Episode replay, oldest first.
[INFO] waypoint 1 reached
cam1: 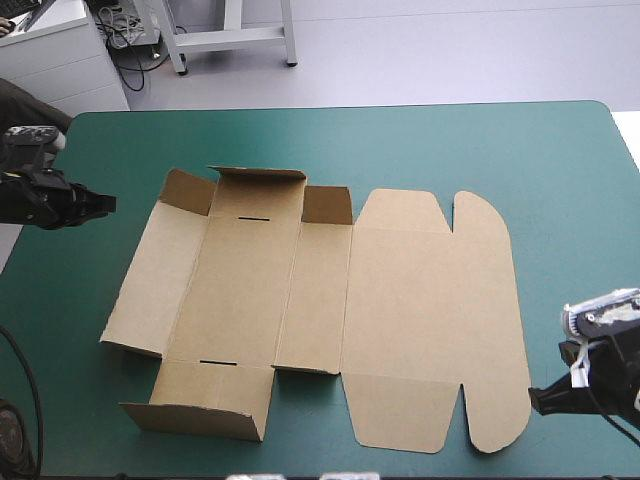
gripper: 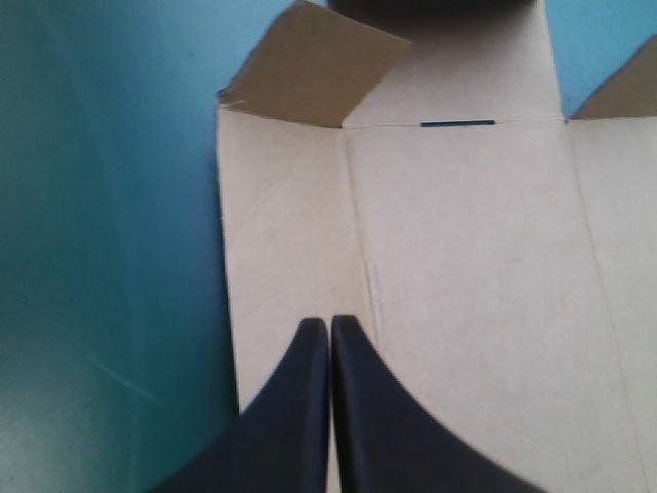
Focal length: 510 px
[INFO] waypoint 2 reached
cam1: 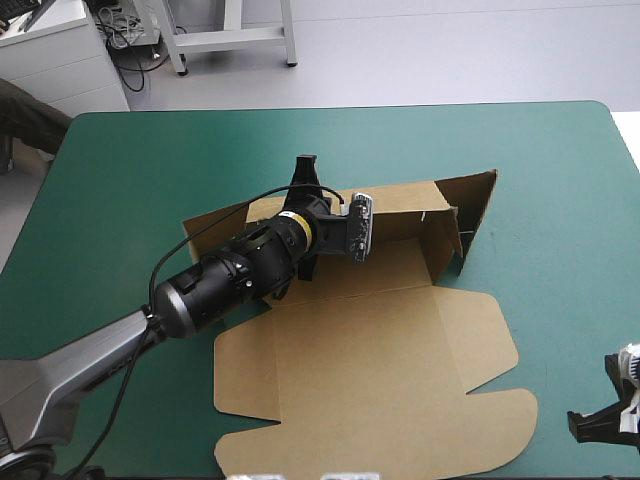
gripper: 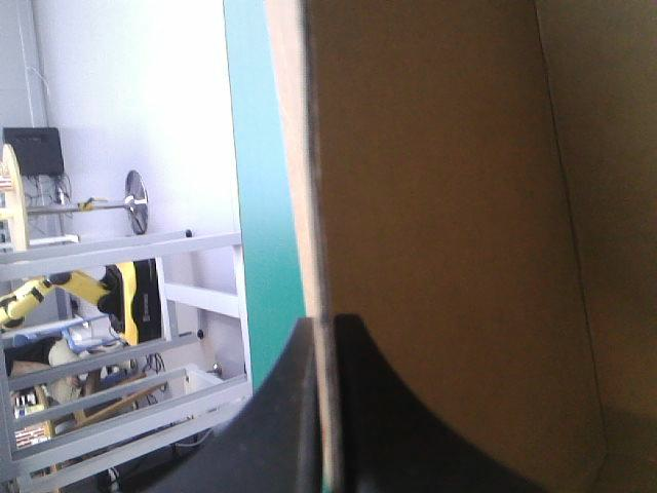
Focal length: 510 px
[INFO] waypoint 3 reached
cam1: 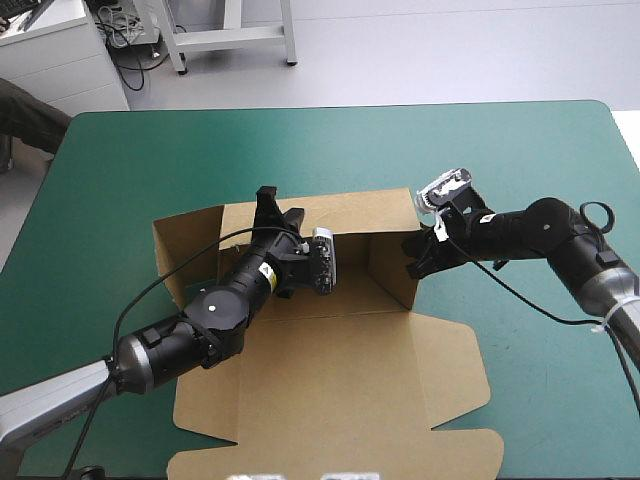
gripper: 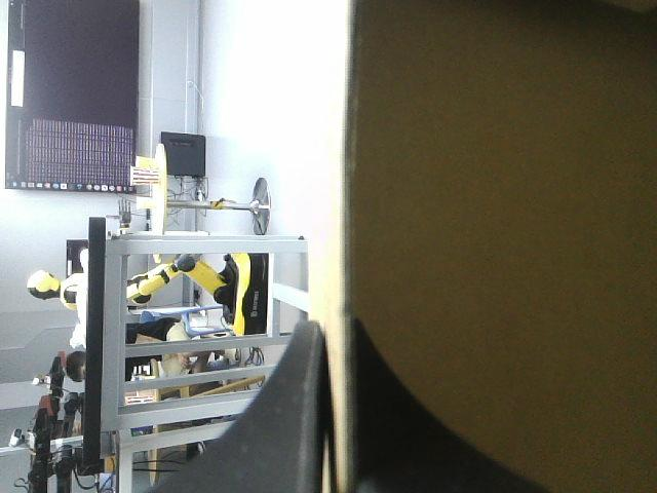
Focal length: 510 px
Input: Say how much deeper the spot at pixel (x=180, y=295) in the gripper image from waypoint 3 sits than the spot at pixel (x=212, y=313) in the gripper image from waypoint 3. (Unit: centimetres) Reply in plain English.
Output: Close to 132.7 cm.
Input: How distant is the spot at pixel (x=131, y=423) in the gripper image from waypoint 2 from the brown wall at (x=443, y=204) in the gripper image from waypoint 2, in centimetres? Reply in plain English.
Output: Around 178.0 cm.
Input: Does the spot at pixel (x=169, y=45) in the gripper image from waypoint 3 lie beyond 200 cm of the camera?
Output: Yes.
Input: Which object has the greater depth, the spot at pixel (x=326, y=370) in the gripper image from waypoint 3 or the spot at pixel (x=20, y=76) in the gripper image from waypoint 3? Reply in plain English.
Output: It would be the spot at pixel (x=20, y=76) in the gripper image from waypoint 3.
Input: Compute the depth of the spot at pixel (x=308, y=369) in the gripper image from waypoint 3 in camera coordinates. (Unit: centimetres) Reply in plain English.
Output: Depth: 9.1 cm.
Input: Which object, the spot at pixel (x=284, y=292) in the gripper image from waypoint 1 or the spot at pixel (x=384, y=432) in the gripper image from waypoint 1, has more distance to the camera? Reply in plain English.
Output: The spot at pixel (x=284, y=292) in the gripper image from waypoint 1 is the more distant one.
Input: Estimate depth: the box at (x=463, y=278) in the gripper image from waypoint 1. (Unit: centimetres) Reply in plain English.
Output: That's 35.9 cm.
